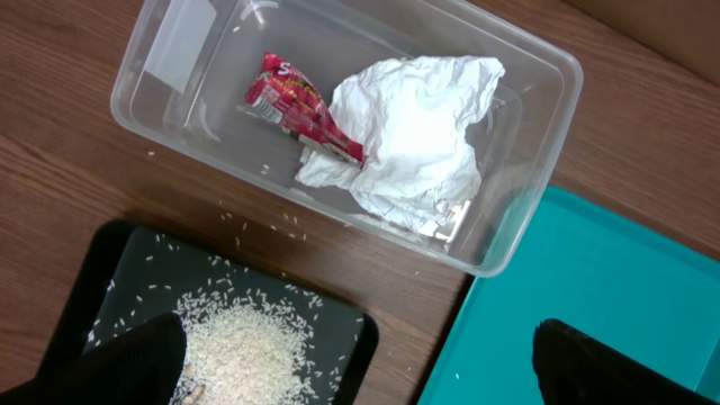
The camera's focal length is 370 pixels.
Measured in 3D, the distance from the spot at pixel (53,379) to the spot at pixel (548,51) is 0.329 meters.
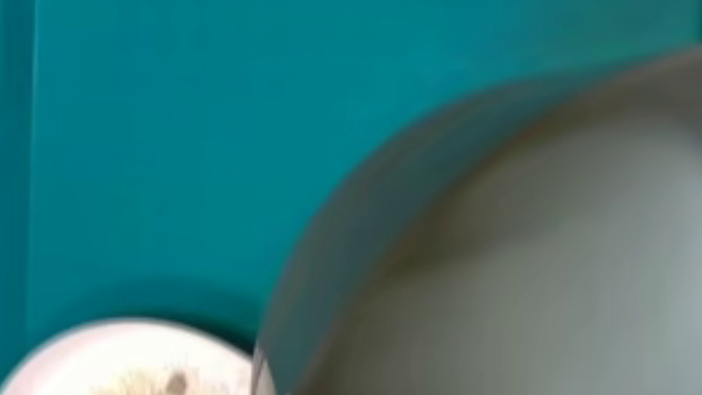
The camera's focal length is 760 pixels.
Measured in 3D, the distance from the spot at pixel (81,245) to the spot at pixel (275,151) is 0.102 meters.
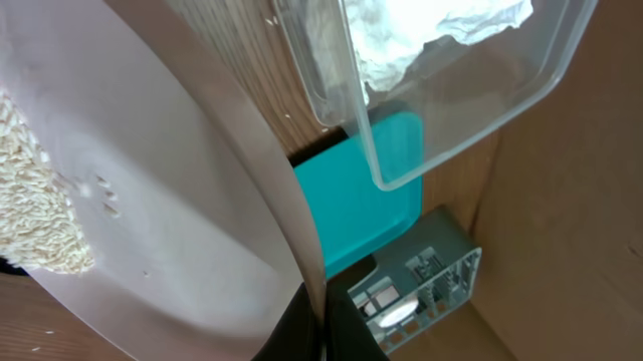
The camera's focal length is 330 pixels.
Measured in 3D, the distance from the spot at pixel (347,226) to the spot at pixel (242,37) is 0.333 meters.
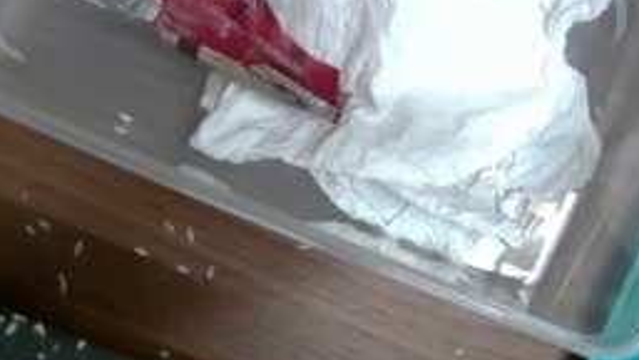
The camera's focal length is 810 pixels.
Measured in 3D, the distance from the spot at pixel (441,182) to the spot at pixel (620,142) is 0.095 meters.
